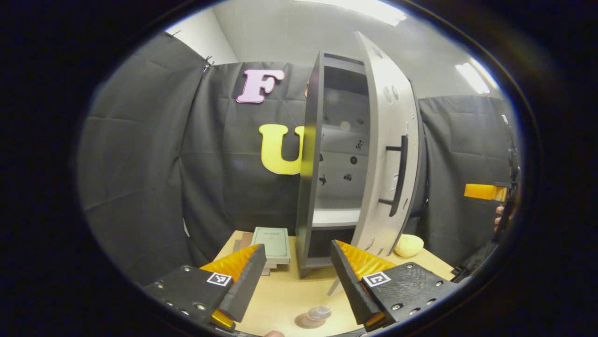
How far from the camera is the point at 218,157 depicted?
2.776ft

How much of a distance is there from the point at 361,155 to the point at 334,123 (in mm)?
235

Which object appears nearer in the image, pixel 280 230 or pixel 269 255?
pixel 269 255

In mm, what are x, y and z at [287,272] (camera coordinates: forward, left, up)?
(538, 45, -534)

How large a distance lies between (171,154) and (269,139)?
648mm

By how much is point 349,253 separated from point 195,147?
1031 mm

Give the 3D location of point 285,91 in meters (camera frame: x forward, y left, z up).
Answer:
(0.924, 0.083, 0.645)

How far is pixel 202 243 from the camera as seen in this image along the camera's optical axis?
0.833m

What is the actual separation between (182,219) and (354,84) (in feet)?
4.335

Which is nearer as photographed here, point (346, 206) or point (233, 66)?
point (346, 206)

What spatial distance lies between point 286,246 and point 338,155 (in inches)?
21.99

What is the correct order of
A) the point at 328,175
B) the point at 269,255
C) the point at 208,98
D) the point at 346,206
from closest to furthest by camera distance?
the point at 269,255 < the point at 346,206 < the point at 328,175 < the point at 208,98

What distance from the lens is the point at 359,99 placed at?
69.8 cm

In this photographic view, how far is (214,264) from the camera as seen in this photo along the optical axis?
0.086 meters

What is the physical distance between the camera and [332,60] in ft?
1.280

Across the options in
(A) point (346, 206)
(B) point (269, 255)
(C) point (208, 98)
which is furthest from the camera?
(C) point (208, 98)

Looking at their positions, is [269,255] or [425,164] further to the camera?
[425,164]

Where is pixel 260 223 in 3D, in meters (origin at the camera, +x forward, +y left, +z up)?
(0.906, 0.242, -0.389)

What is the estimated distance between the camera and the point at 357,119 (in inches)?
27.97

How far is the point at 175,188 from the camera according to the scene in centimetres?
70.0

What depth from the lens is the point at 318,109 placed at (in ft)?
1.231

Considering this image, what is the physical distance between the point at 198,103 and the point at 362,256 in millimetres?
1221

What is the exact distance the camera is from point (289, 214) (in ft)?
3.002
